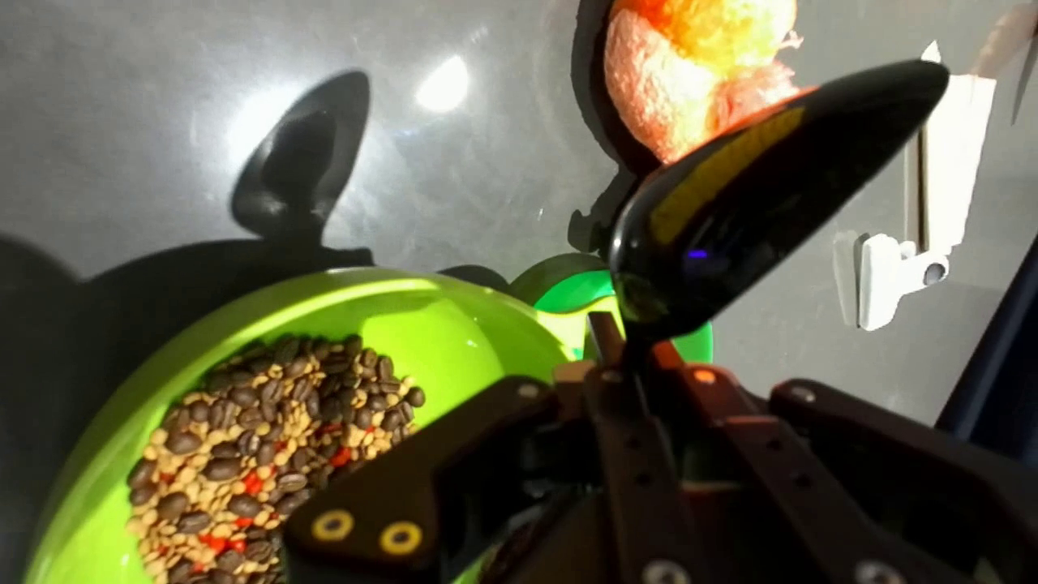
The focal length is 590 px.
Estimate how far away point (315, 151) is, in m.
0.232
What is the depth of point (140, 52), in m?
0.194
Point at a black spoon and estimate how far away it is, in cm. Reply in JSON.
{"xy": [763, 195], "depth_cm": 11.2}
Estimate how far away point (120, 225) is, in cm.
20.0
